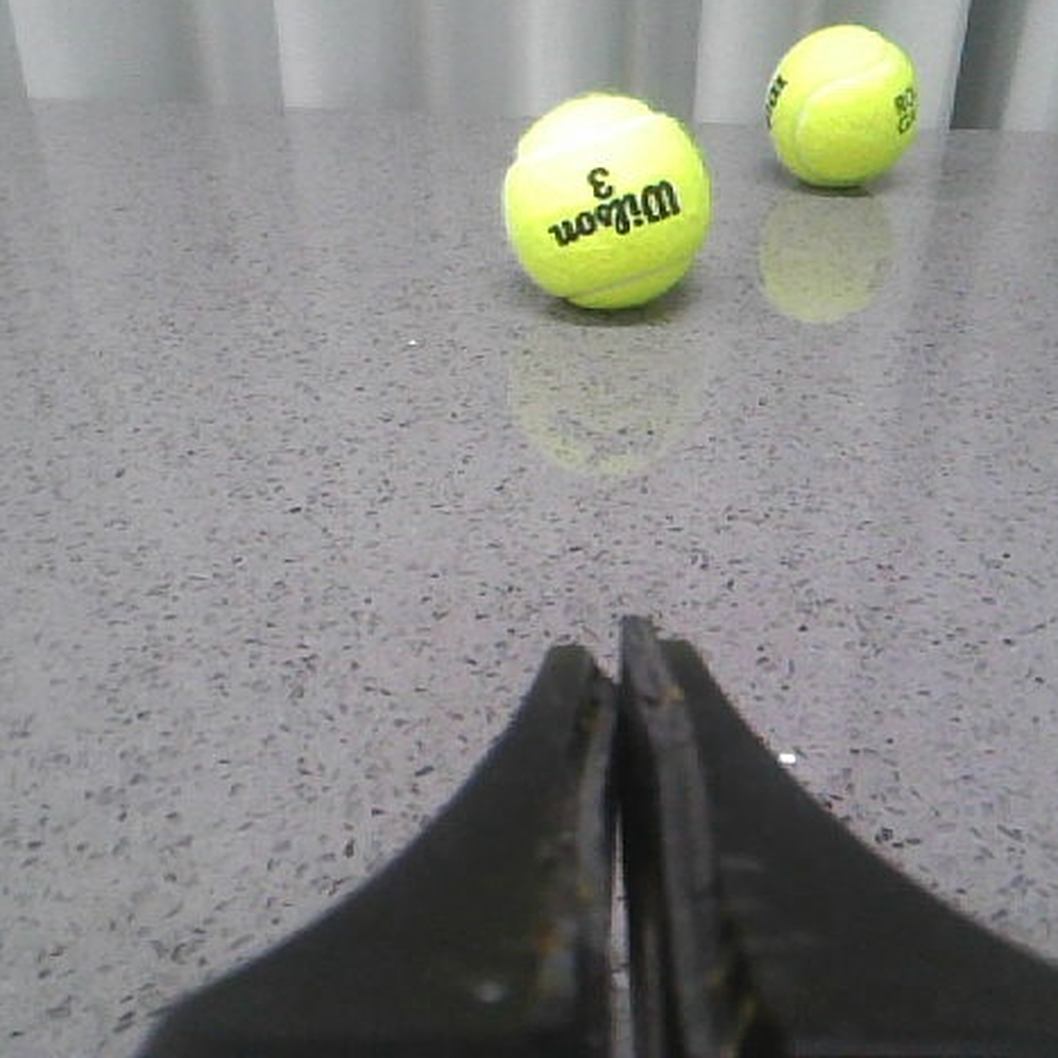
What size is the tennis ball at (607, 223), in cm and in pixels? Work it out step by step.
Real size ≈ 6.7 cm
Edges: (607, 96), (607, 306)
Apparent size = 306 - 96 = 210 px
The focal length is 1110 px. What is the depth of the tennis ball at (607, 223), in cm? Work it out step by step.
Distance = focal length * real size / apparent size = 1110 * 6.7 / 210 = 35.4 cm
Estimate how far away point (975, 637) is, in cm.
22.7
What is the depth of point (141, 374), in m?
0.327
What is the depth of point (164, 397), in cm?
31.4
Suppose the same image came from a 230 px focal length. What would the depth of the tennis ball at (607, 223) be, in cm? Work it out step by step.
Distance = focal length * real size / apparent size = 230 * 6.7 / 210 = 7.3 cm
